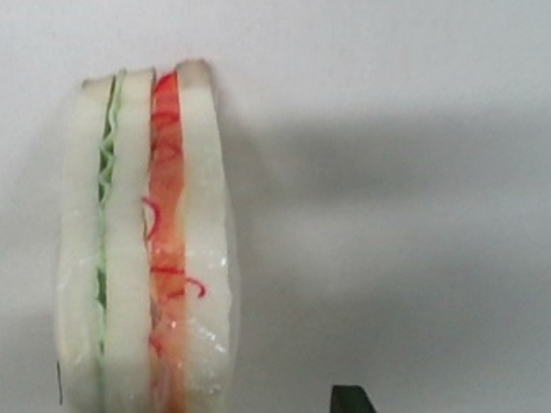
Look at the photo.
Question: So is the sandwich at (x=146, y=313) further from the camera than 12 inches, would you say?
Answer: Nope.

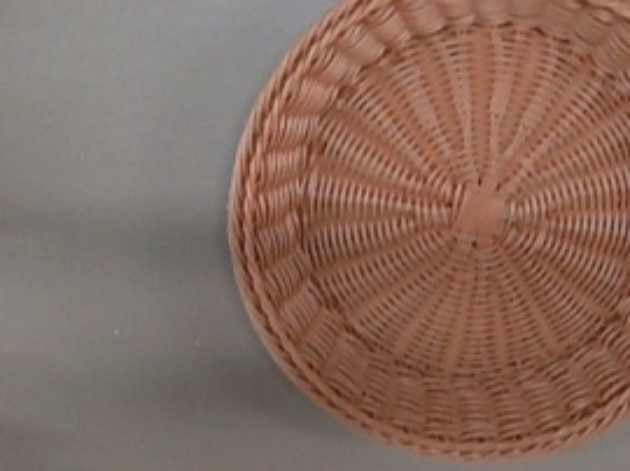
Question: So is the basket at (x=488, y=201) further from the camera than 30 inches, would you say?
Answer: Nope.

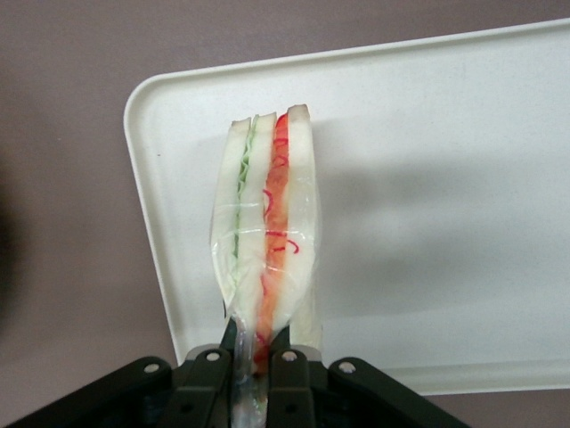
Question: So is the tray at (x=445, y=178) further from the camera than 20 inches, would you say?
Answer: Nope.

